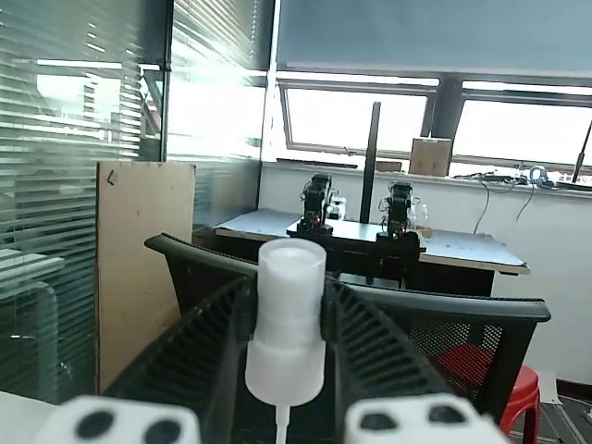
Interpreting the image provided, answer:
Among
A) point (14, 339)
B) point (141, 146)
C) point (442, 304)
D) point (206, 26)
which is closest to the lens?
point (442, 304)

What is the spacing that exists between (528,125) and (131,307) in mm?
1964

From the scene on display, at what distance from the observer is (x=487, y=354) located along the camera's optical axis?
47.0 cm

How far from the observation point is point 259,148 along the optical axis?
2.14 metres

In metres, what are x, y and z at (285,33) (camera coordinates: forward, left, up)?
(2.112, 0.098, 0.954)

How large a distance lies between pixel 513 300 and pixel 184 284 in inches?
16.09

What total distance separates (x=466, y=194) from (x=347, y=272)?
1.06 metres

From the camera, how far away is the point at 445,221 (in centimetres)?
207.3

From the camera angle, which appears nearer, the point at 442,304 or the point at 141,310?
the point at 442,304

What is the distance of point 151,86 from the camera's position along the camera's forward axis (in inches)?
48.06

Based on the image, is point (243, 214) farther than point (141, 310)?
Yes

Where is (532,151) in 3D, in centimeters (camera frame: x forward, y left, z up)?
(209.9, -114.1, 35.7)

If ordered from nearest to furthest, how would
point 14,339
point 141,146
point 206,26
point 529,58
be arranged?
point 14,339 → point 141,146 → point 206,26 → point 529,58

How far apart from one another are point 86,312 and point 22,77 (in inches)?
22.73

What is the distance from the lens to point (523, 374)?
1.34 meters

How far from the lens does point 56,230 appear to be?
38.01 inches

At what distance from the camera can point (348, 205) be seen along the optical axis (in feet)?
6.98

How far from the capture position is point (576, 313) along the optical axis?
6.563ft

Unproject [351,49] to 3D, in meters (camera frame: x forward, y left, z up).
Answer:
(2.056, -0.232, 0.851)

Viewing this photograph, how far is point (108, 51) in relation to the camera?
41.07 inches

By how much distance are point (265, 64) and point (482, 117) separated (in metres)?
1.12

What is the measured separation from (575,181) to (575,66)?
0.55 m

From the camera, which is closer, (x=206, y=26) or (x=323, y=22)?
(x=206, y=26)
